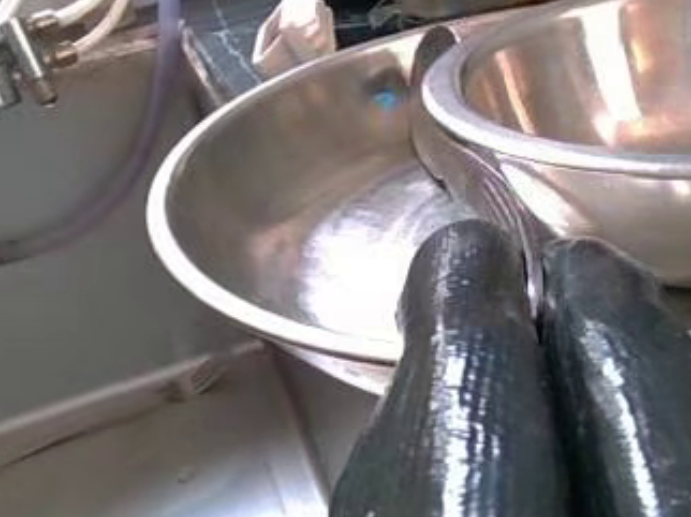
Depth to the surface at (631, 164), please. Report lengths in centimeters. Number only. 14.5
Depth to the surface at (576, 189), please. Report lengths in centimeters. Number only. 15.7
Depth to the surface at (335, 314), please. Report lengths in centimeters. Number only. 19.6
